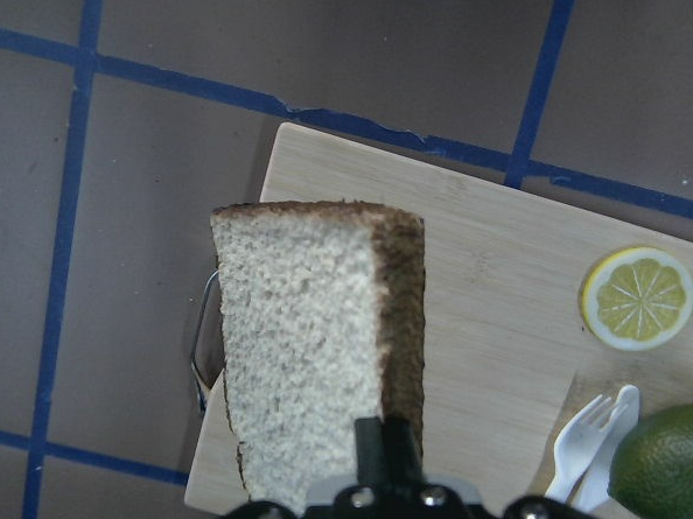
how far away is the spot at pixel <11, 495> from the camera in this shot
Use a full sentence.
The photo places the spot at pixel <11, 495> at a depth of 34.9 centimeters.

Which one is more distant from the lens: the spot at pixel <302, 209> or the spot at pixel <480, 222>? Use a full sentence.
Given the spot at pixel <302, 209> and the spot at pixel <480, 222>, the farther one from the lens is the spot at pixel <480, 222>.

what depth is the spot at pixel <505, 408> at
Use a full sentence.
The spot at pixel <505, 408> has a depth from the camera of 31.5 centimeters.

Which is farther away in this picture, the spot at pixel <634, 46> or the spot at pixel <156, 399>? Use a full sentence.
Comparing the spot at pixel <156, 399> and the spot at pixel <634, 46>, the more distant object is the spot at pixel <156, 399>.

